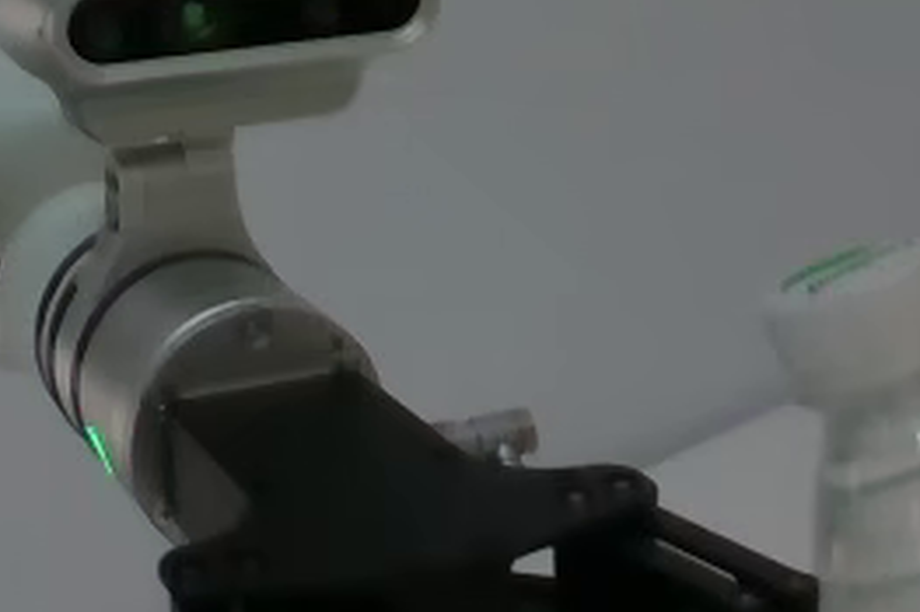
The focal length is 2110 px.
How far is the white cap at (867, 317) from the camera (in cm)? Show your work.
Actual size ≈ 2.4 cm
Edges: (838, 253), (898, 383)
Size in the image = √((898 − 838)² + (383 − 253)²) = 143 px
Depth = focal length × actual size ÷ size in the image = 2110 × 2.4 ÷ 143 = 35.4 cm
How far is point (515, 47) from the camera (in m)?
0.929
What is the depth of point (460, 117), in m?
0.925
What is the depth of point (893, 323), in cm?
35.5
